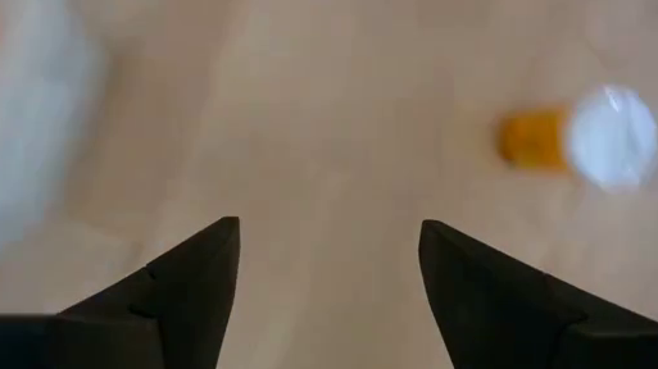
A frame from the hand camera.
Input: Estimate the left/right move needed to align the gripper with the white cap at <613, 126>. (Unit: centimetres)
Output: 15.2 cm to the right
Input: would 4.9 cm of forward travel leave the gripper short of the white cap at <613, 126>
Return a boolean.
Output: true
